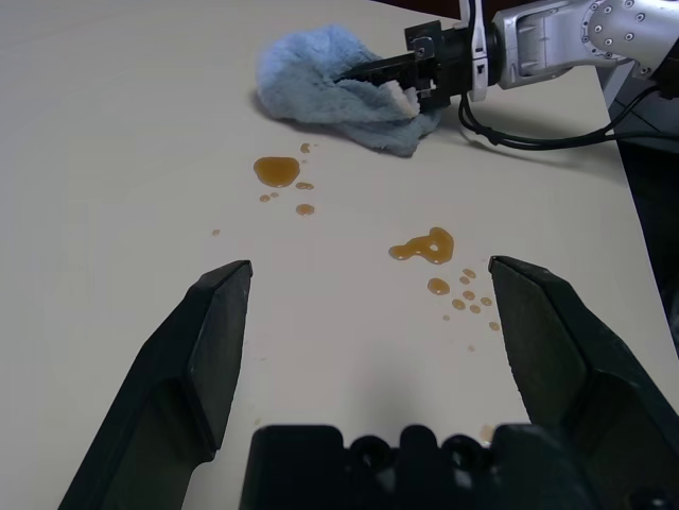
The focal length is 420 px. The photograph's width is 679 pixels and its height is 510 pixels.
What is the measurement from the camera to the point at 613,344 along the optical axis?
0.258 feet

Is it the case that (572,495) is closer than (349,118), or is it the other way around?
(572,495)

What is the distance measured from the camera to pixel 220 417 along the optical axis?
0.301ft

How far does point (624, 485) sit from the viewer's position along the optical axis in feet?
0.230

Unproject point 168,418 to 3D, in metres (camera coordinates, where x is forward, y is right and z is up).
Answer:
(0.078, -0.032, -0.030)

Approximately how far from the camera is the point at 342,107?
338 mm

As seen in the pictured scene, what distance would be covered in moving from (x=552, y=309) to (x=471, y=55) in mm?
293

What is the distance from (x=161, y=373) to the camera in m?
0.077

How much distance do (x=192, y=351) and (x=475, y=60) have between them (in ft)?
1.066

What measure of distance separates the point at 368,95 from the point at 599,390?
30.1 centimetres

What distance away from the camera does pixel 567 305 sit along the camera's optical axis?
89mm

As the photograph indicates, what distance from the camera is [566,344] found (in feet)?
0.270

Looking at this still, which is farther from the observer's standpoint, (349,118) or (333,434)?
(349,118)

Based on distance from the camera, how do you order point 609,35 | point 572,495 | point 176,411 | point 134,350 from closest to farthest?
point 572,495
point 176,411
point 134,350
point 609,35

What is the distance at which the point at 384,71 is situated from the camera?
33.5 centimetres

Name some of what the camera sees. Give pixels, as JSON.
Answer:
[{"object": "puddles", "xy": [427, 245]}]

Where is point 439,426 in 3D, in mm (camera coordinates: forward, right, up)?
(174, 42, -71)

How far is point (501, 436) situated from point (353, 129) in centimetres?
31.2
